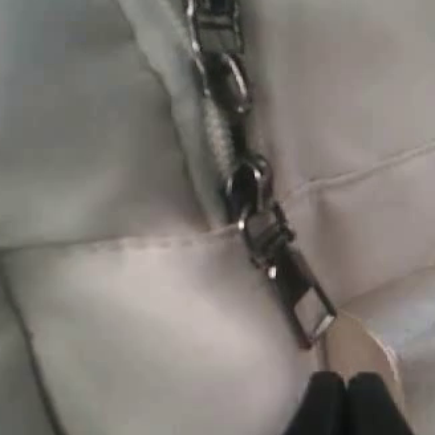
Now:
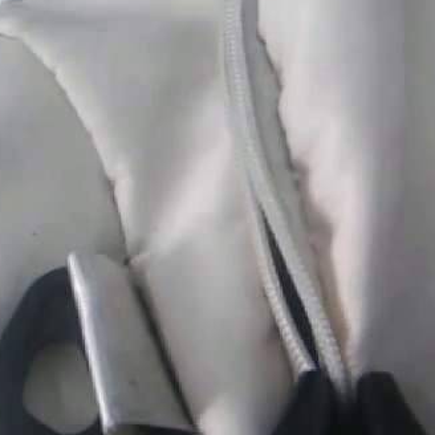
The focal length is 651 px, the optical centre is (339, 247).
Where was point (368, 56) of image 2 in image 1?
out of view
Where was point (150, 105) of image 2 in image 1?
out of view
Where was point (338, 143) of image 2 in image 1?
out of view
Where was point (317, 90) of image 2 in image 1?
out of view
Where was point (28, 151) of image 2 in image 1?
out of view
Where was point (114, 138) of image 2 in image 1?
out of view
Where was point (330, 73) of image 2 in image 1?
out of view
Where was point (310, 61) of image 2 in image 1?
out of view
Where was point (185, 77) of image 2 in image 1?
out of view
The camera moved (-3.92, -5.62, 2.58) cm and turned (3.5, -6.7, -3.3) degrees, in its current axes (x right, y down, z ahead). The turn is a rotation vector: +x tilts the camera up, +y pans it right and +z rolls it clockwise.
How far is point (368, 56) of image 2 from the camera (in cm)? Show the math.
In image 1: out of view, so can't triangulate
Depth: about 14.6 cm
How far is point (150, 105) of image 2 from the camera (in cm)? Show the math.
In image 1: out of view, so can't triangulate
Depth: about 17.2 cm
